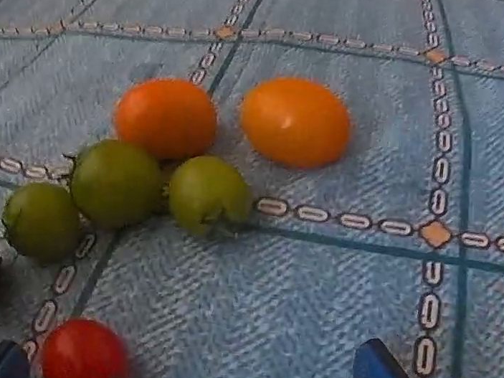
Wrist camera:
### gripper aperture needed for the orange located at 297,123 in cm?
4.4

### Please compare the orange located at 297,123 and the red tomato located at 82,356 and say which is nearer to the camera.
red tomato

